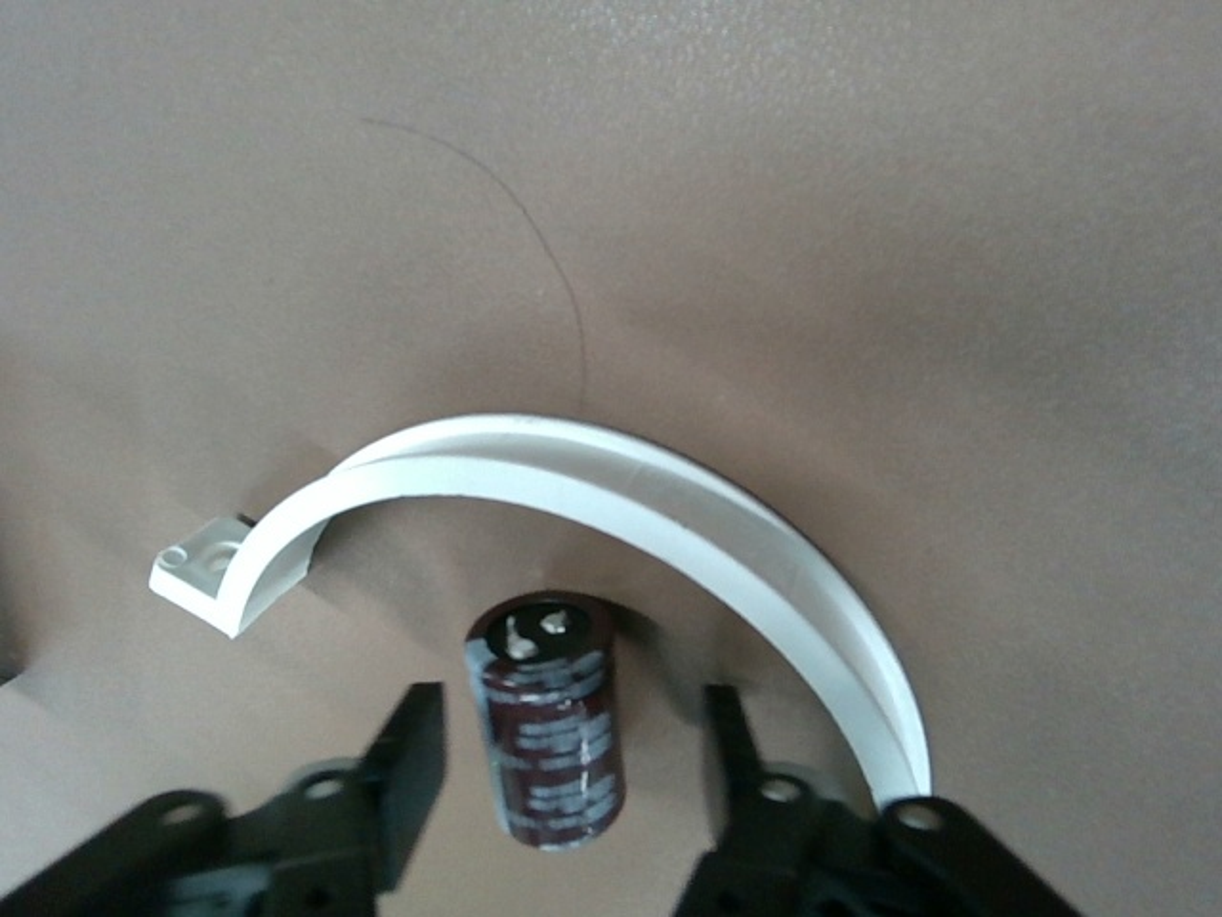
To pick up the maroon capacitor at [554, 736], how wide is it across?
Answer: 2.7 centimetres
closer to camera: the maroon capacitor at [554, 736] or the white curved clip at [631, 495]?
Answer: The white curved clip
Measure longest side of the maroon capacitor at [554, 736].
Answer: 5.2 centimetres
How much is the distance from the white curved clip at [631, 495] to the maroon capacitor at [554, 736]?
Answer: 5.6 centimetres
